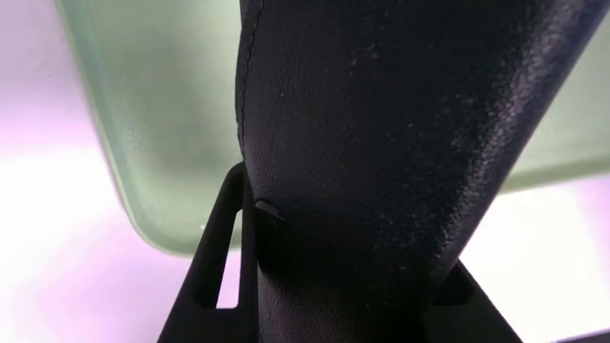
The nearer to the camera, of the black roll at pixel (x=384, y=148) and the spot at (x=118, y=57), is the black roll at pixel (x=384, y=148).
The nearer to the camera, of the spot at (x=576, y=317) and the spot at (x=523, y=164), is the spot at (x=523, y=164).
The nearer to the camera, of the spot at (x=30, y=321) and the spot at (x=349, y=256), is the spot at (x=349, y=256).
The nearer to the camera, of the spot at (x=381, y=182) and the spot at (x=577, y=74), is the spot at (x=381, y=182).
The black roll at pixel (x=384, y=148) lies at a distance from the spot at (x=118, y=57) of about 18.7 centimeters.
